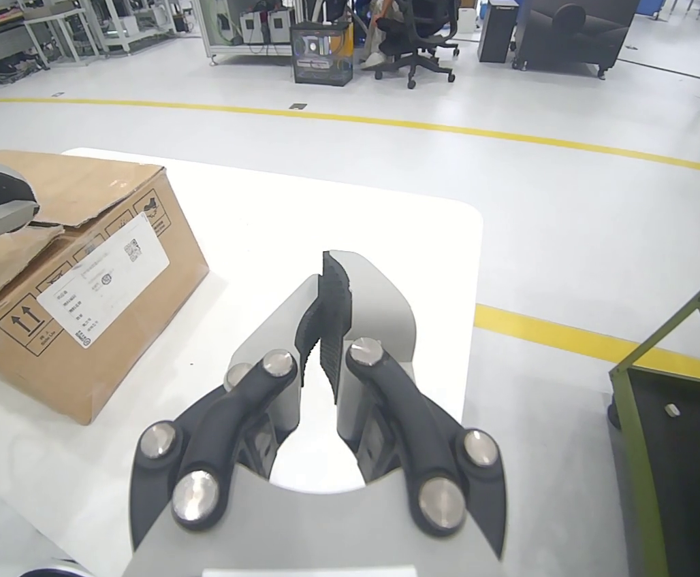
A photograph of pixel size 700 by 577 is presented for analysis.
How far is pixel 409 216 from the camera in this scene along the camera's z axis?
531mm

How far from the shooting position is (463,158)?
5.978 ft

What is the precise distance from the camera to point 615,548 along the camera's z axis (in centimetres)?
71.6

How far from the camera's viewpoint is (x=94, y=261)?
29.0cm

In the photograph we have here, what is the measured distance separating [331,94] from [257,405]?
287.2 cm

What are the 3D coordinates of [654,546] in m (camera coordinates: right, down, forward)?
(0.596, 0.503, 0.610)

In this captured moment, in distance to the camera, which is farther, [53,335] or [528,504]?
[528,504]

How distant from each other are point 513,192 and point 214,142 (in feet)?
5.923

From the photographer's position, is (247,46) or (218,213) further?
(247,46)

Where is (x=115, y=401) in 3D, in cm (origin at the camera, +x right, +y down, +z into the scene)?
(-25.8, 12.4, 33.8)

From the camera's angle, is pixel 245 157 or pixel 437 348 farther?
pixel 245 157

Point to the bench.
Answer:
(311, 215)

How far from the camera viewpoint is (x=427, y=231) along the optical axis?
506 mm

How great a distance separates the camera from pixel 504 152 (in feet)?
6.089

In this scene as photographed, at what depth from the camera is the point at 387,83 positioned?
8.592 ft

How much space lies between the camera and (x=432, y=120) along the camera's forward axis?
213.6 centimetres

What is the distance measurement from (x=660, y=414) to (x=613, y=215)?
3.386 feet

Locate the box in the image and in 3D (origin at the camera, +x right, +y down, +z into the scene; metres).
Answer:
(127, 330), at (-0.247, 0.047, 0.344)

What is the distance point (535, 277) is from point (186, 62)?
403.1 centimetres
